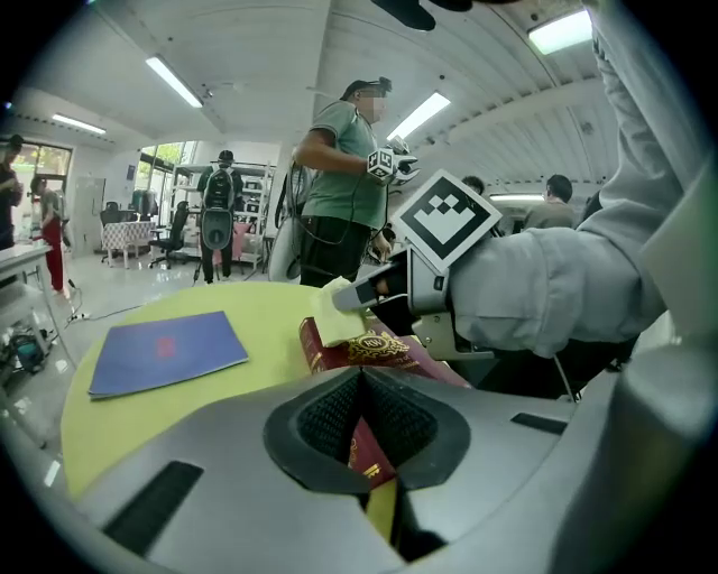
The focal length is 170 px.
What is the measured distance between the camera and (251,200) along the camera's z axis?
2.771m

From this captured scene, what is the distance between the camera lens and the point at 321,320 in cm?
20.1

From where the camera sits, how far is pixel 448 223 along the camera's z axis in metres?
0.111

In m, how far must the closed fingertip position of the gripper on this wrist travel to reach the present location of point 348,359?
0.090

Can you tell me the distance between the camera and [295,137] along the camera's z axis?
9.074ft

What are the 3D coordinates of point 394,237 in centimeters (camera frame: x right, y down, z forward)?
(111.4, -152.7, 521.5)

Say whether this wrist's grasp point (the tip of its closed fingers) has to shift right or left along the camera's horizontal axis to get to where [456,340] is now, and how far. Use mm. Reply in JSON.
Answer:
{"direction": "right", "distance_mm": 75}

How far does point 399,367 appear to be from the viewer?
194 millimetres

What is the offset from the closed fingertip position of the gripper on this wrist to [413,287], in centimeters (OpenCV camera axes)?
(3.3, -5.2, 1.6)

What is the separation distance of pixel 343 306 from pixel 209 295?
1.156 feet

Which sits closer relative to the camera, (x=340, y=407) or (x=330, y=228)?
(x=340, y=407)

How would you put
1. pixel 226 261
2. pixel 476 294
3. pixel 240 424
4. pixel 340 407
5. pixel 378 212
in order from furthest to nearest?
1. pixel 226 261
2. pixel 378 212
3. pixel 476 294
4. pixel 340 407
5. pixel 240 424

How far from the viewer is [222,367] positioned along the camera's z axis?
165 millimetres

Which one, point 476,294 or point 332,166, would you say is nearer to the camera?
point 476,294

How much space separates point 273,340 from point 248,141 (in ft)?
15.649

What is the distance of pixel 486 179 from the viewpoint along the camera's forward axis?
9.976ft

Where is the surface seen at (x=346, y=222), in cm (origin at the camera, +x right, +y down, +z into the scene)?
(-5.2, -24.9, 64.9)

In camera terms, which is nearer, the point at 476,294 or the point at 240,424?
the point at 240,424

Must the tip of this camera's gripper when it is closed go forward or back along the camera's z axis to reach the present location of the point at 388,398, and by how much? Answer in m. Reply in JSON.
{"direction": "back", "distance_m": 0.034}

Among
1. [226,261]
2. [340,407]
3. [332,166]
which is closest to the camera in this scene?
[340,407]

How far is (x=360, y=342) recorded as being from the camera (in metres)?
0.228

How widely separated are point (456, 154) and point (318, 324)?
157.10 inches

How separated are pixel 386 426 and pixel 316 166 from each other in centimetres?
74.3

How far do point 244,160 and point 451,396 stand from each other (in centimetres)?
475.6

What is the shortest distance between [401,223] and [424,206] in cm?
2.3

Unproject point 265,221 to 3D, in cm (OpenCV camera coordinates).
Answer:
(-191.0, -130.0, 308.5)

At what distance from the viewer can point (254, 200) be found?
2792mm
